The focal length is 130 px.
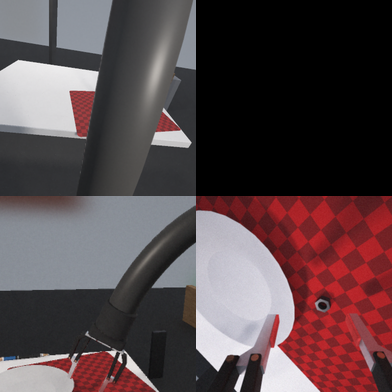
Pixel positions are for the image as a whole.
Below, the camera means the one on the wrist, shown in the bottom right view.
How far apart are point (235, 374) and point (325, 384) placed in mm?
211

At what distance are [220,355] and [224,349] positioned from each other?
4.7 centimetres

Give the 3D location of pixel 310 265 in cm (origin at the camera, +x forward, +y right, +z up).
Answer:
(14.4, 1.8, 3.0)

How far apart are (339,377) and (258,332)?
0.149 meters

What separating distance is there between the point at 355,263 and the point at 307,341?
134mm

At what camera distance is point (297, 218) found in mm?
127

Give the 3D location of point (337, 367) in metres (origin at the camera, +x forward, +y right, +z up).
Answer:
(0.203, 0.067, -0.113)

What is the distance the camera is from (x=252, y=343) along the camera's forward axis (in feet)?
0.755

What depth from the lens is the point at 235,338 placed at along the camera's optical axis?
244 mm

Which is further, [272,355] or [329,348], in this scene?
[272,355]

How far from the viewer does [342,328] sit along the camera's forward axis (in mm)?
164

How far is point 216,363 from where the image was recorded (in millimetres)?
407

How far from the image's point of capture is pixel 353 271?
12.7 cm

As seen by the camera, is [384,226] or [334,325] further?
[334,325]

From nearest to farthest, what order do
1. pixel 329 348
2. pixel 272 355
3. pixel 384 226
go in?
pixel 384 226, pixel 329 348, pixel 272 355

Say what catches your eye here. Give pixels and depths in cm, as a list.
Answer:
- plate (231, 277): 19.8 cm
- nut (322, 306): 15.8 cm

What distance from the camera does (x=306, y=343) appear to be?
205 millimetres

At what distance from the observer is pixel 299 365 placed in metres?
0.241
